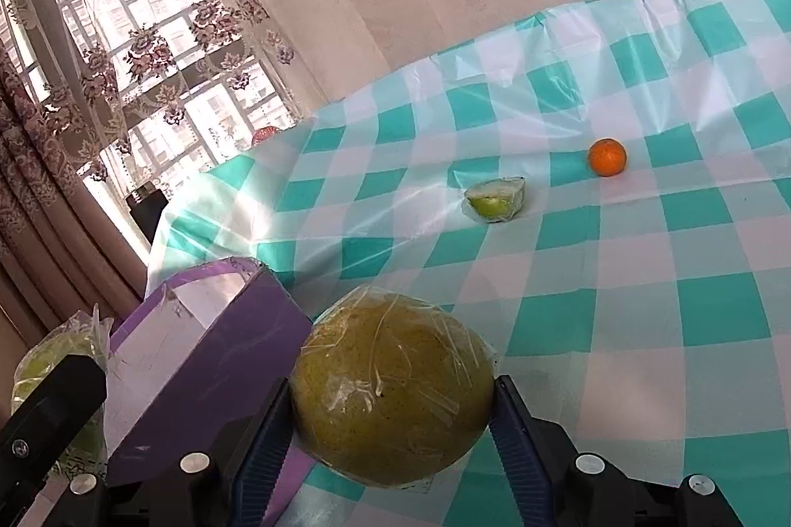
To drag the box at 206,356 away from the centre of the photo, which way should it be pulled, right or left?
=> left
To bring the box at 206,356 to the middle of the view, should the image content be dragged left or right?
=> right
